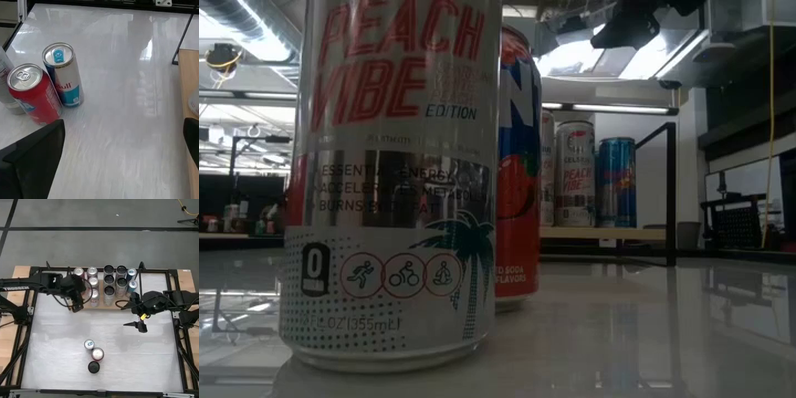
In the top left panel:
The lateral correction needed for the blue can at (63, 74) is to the left.
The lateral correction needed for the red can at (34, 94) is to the left.
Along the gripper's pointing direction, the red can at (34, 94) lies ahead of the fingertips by 16 centimeters.
